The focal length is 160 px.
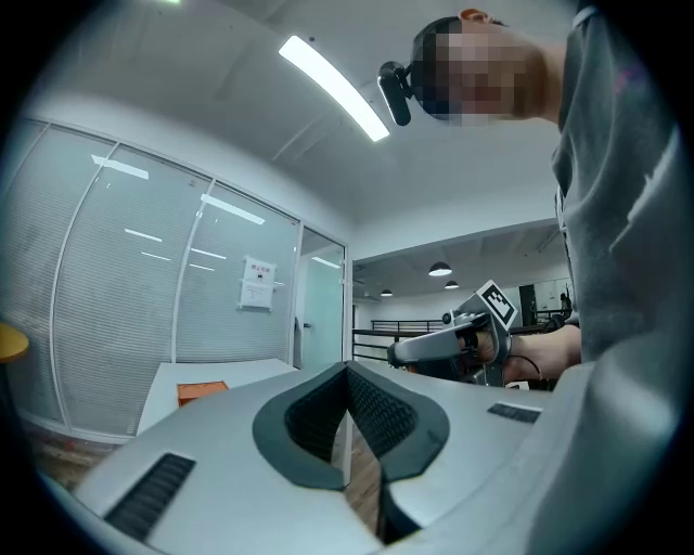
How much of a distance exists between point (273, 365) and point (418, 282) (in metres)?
5.625

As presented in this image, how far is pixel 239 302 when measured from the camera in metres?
1.303

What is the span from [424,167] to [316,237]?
6.796 feet

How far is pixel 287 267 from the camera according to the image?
175.7 centimetres

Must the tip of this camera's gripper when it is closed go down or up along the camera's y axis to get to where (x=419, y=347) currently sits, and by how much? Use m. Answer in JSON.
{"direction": "down", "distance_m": 0.024}

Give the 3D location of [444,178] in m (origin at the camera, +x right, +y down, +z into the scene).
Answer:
(1.403, -1.444, 1.973)

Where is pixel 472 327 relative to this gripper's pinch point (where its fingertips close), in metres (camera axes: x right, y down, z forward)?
(0.146, 0.010, 0.060)

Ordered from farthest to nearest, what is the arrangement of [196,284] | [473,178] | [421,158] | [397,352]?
[421,158] → [473,178] → [196,284] → [397,352]

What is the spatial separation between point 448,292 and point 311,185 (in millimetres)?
5604

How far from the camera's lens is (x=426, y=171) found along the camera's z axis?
217.1 cm

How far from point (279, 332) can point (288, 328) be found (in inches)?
4.51

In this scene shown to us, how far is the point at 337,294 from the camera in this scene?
2408mm

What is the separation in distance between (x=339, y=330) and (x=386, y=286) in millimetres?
3840

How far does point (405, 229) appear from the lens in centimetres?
223.9

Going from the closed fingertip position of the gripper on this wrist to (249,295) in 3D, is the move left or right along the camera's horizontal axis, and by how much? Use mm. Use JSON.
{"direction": "left", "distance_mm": 915}

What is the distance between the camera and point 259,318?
4.693 ft

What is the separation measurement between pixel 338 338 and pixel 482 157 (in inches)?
132.43

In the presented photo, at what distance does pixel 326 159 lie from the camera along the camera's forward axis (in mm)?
2262

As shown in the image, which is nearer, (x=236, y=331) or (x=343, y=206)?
(x=236, y=331)

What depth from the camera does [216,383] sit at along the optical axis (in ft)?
1.988

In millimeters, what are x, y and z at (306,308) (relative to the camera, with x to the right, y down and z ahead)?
(-502, 381, 1927)

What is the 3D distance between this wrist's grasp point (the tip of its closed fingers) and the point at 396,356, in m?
0.083

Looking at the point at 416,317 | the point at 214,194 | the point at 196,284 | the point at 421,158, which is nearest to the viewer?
the point at 196,284

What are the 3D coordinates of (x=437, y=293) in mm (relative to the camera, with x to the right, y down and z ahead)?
(3321, 602, 5599)

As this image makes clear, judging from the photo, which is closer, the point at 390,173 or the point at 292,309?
the point at 292,309

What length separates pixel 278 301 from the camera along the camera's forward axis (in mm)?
1609

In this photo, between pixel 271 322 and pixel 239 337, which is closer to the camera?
pixel 239 337
